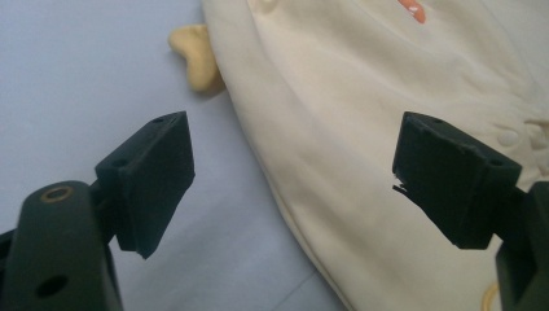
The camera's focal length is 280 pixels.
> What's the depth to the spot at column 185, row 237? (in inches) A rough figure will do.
About 5 inches from the camera.
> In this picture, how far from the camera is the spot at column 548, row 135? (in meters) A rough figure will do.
It's 0.17 meters away.
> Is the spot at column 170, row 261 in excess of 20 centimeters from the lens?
no
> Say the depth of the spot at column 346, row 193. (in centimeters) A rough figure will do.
About 14 centimeters.
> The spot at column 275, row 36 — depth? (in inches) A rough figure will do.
Approximately 7 inches.
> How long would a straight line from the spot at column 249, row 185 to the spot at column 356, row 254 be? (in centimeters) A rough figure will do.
About 6 centimeters.
